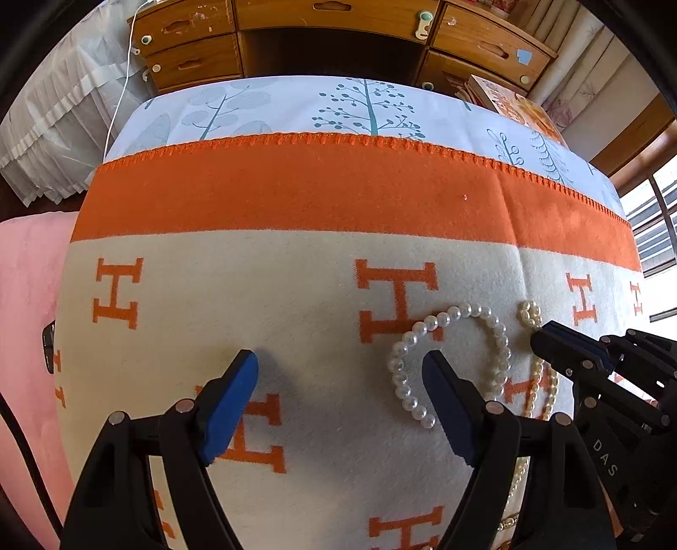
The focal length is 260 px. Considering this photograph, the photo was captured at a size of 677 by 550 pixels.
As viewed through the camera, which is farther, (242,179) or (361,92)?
(361,92)

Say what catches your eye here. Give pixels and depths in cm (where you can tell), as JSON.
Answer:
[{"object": "wooden desk", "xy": [338, 25]}, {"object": "white sheet", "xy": [295, 105], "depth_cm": 16.4}]

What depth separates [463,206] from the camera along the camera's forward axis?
0.149 m

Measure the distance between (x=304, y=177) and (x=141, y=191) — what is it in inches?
4.70

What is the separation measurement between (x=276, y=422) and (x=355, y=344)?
0.056 m

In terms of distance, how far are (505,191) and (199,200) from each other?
21.4cm

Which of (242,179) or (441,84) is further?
(441,84)

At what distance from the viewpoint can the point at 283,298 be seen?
0.417 ft

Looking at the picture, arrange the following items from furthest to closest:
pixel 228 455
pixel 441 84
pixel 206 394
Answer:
1. pixel 441 84
2. pixel 228 455
3. pixel 206 394

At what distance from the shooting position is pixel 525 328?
13.3cm

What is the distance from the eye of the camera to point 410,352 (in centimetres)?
12.5

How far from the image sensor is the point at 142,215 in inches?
5.20

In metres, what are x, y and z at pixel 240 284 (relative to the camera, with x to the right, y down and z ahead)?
(-0.050, -0.001, 0.127)

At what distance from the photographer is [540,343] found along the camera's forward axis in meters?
0.122

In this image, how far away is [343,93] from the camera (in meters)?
0.173

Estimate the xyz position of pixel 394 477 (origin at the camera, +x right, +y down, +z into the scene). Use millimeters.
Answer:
(30, 101, 108)

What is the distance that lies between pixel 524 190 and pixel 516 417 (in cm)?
18.3

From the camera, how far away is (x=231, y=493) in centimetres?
9.9
